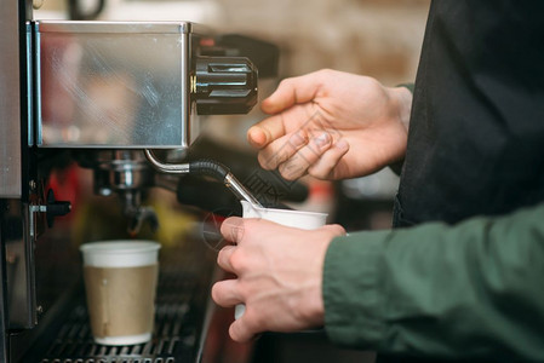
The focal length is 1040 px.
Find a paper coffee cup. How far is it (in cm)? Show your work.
Pixel: (284, 220)
Opposite edges: (234, 316), (295, 211)
Size in pixels = √((295 − 234)² + (316 − 211)²) = 121 px
Real size ≈ 11.3 cm
Depth = focal length × real size / size in pixels = 1040 × 11.3 / 121 = 97.1 cm
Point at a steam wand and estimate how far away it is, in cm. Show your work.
Pixel: (206, 171)
Opposite edges: (144, 151), (262, 206)
Size in pixels = √((262 − 144)² + (206 − 151)²) = 130 px
Real size ≈ 12.7 cm
Depth = focal length × real size / size in pixels = 1040 × 12.7 / 130 = 101.6 cm
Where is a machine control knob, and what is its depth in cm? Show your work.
Pixel: (224, 85)
Opposite edges: (192, 85), (256, 85)
Size in pixels = 256 − 192 = 64 px
Real size ≈ 6.1 cm
Depth = focal length × real size / size in pixels = 1040 × 6.1 / 64 = 99.1 cm
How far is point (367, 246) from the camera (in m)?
0.882
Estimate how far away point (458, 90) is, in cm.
95.4
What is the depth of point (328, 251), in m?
0.894
